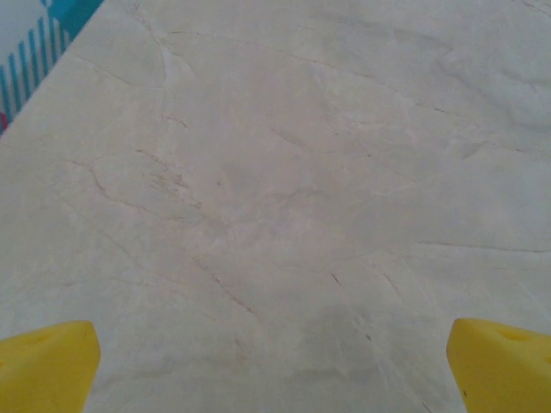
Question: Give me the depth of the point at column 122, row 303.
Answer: 6.5 in

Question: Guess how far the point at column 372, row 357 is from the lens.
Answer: 5.6 in

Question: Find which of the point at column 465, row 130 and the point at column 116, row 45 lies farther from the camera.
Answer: The point at column 116, row 45

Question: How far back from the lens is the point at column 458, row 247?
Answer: 5.9 in

